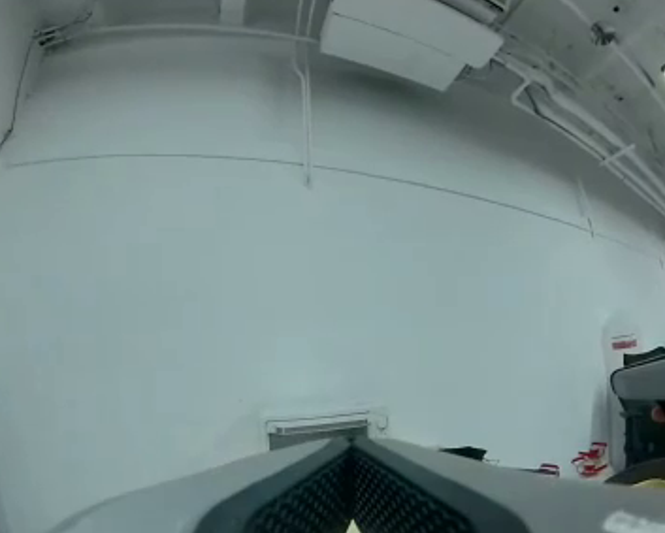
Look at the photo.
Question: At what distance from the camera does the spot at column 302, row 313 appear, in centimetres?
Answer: Around 114.6 cm.

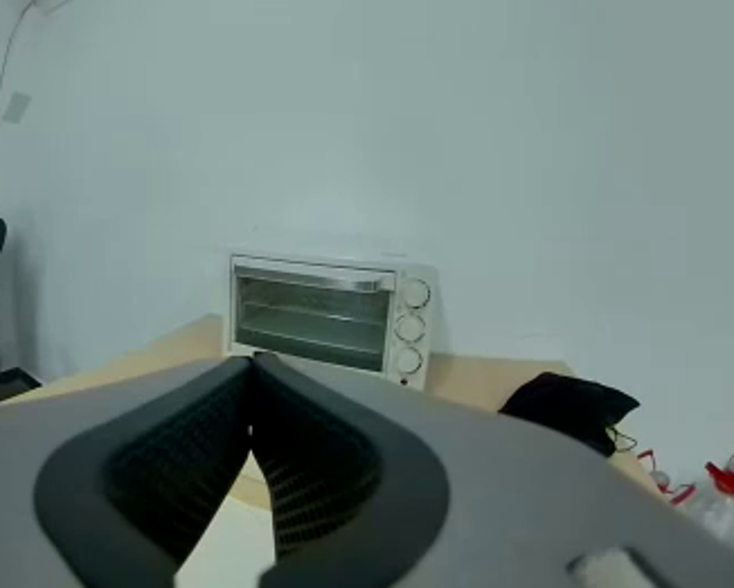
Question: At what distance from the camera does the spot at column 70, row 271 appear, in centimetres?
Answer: Around 107.8 cm.

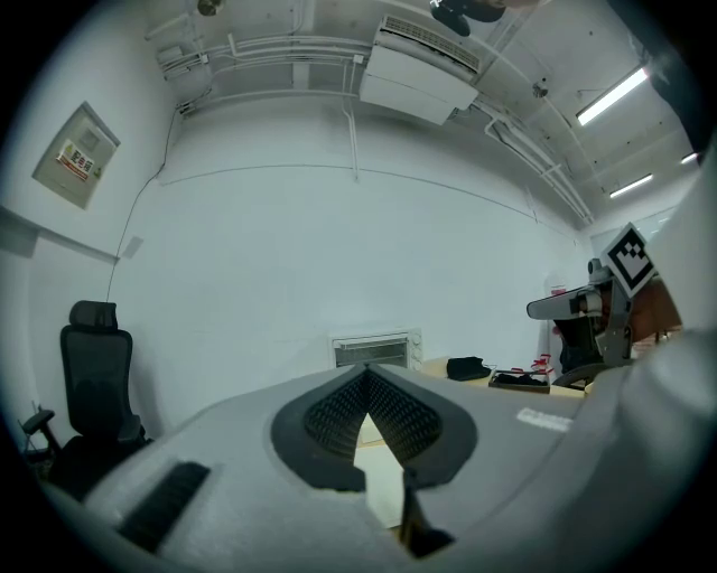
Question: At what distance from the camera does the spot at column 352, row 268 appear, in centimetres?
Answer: Around 98.0 cm.

